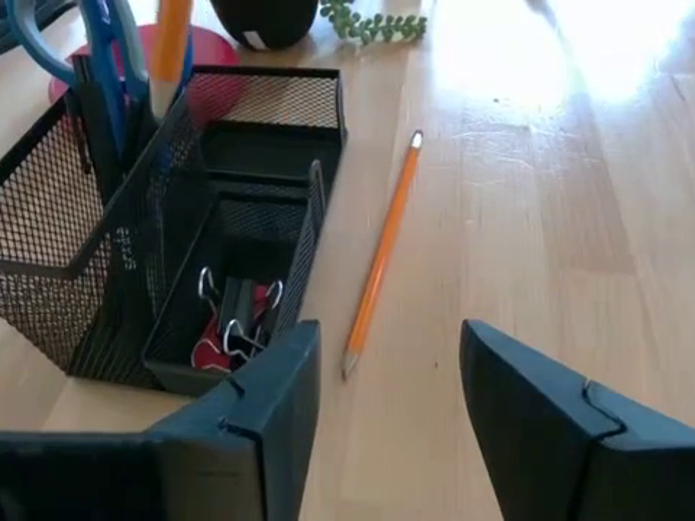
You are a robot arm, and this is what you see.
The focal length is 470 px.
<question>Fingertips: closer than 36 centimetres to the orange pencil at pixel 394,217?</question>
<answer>yes</answer>
